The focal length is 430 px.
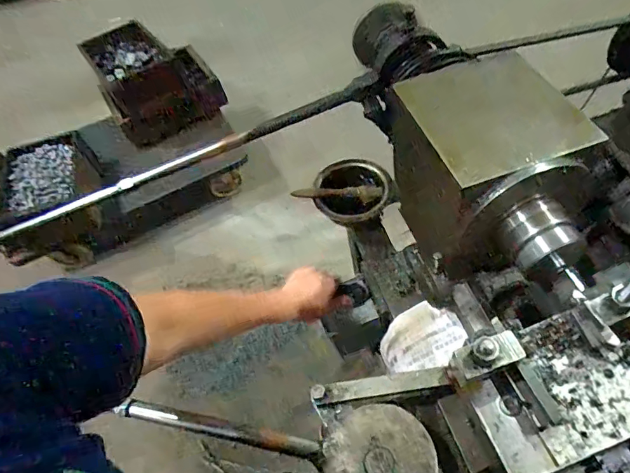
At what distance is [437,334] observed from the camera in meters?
0.589

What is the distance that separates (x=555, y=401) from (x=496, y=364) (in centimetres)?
6.9

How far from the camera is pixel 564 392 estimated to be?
14.04 inches

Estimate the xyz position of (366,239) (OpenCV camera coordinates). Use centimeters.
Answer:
(8.8, 0.6, 72.7)

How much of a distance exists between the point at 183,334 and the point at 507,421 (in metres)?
0.310

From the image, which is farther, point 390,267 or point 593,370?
point 390,267

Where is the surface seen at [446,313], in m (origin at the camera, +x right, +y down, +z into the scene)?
(0.183, 0.106, 0.589)

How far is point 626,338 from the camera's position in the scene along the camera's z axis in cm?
36.6

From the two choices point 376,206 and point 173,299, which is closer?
point 173,299

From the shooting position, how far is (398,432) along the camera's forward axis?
0.389m

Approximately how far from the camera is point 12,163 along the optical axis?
1.455 metres

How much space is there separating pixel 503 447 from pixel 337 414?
0.492ft

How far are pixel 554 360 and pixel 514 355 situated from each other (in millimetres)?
62

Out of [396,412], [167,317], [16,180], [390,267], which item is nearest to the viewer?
[396,412]

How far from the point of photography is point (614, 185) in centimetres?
56.6

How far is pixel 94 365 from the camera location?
309 mm

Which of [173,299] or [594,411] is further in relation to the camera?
[173,299]

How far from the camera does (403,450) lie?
37.7 centimetres

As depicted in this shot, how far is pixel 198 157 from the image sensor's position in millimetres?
610

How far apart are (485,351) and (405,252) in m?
0.370

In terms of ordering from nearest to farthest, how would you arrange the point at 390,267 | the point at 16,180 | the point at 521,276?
1. the point at 521,276
2. the point at 390,267
3. the point at 16,180

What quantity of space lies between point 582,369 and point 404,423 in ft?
0.542

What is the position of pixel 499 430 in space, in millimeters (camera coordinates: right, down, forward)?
(155, 162, 351)
